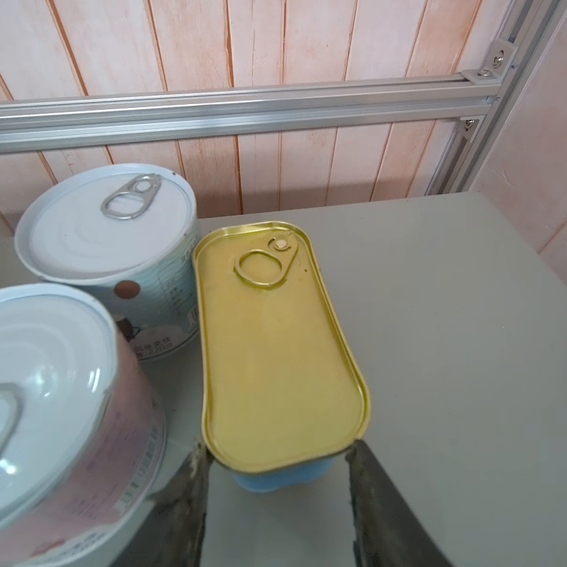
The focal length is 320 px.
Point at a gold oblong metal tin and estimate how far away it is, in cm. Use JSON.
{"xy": [287, 398], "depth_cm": 9.6}
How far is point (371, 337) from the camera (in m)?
0.175
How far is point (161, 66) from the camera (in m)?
0.298
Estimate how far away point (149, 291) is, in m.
0.131
